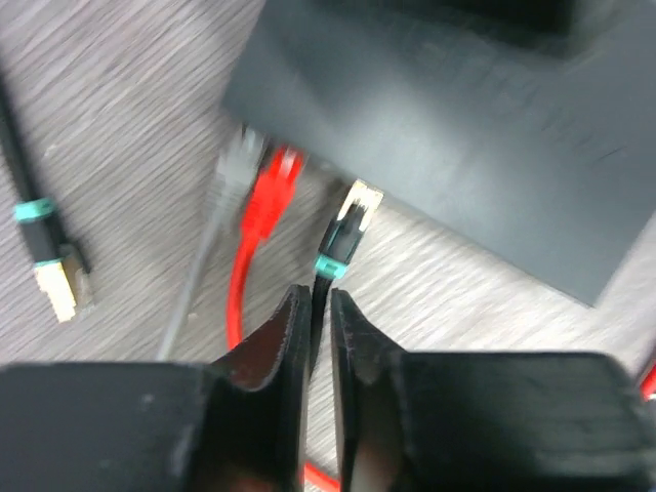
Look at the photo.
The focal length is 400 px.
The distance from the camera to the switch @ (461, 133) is 13.1 cm.
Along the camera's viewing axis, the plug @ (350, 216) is 14.3 cm out.
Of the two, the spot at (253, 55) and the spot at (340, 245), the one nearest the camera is the spot at (253, 55).
